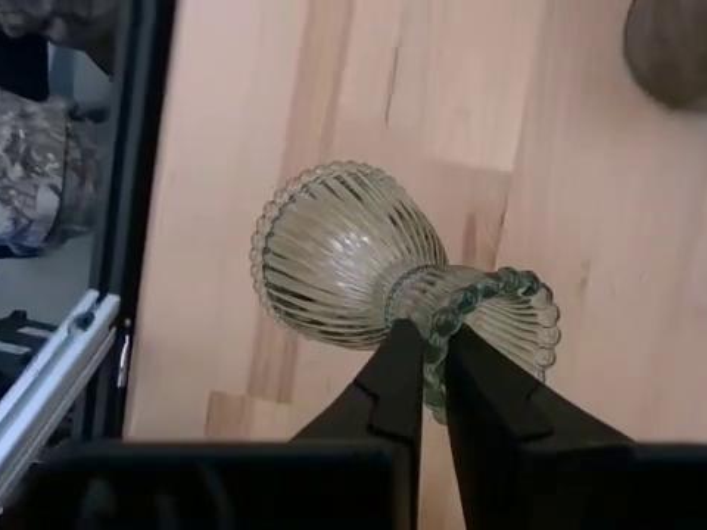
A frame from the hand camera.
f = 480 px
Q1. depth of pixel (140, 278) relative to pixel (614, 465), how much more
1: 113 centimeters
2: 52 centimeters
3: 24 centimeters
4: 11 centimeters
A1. 3

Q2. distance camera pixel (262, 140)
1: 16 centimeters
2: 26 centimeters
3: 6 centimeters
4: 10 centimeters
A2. 2

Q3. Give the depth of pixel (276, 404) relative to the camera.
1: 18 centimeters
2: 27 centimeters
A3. 2

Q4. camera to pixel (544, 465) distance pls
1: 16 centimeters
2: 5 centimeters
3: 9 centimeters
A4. 2

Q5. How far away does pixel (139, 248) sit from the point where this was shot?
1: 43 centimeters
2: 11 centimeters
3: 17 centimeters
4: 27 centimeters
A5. 4

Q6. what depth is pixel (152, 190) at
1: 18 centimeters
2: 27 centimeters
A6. 2

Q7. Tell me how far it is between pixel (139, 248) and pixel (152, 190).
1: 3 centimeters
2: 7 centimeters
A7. 1

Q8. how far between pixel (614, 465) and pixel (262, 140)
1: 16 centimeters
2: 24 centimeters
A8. 2

